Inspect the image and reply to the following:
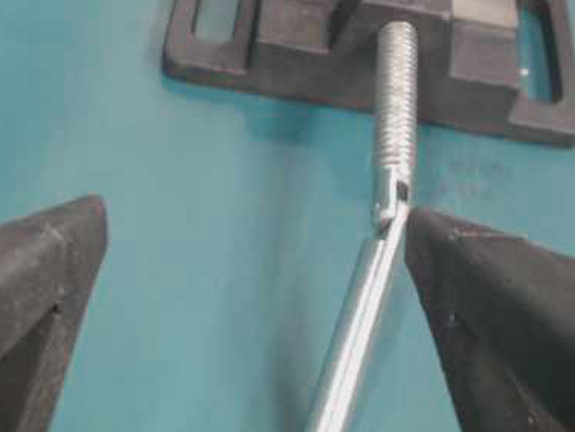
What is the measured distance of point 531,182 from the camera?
1.204ft

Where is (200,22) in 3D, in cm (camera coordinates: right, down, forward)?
(-3.5, -7.8, 38.9)

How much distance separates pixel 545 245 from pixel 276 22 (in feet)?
0.411

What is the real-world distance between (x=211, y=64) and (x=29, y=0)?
0.081 meters

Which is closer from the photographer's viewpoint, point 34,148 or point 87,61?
point 34,148

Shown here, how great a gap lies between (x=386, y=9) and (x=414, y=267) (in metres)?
0.188

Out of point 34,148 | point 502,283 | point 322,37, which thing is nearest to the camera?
point 502,283

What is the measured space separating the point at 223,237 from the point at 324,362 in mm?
64

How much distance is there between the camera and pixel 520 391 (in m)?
0.137

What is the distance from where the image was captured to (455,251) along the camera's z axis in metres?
0.141

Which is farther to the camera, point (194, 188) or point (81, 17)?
point (81, 17)

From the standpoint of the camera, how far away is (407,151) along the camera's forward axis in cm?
29.8

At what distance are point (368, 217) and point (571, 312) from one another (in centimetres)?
23.3

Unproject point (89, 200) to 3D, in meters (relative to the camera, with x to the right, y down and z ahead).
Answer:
(-0.032, -0.002, 0.157)

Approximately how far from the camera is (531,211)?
1.174 ft

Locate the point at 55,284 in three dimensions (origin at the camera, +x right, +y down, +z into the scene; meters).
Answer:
(-0.032, 0.010, 0.135)

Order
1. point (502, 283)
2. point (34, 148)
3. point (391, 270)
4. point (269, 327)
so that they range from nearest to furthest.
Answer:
point (502, 283)
point (391, 270)
point (269, 327)
point (34, 148)

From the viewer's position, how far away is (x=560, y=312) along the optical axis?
108mm

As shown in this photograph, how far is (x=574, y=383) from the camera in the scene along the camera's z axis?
0.340ft

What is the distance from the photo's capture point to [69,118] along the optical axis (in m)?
0.343

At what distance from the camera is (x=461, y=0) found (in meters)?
0.380

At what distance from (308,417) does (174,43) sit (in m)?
0.159

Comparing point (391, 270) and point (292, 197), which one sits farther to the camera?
point (292, 197)
